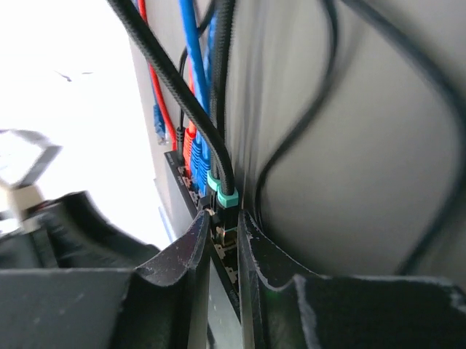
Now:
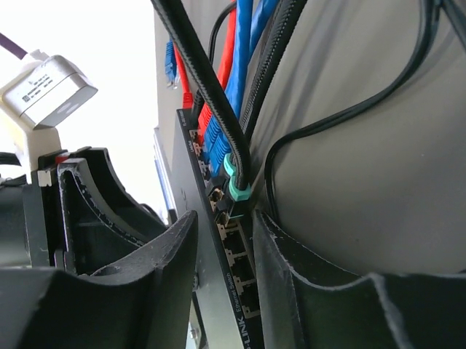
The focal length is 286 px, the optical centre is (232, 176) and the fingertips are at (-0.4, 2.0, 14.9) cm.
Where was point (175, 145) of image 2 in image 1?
[169, 187]
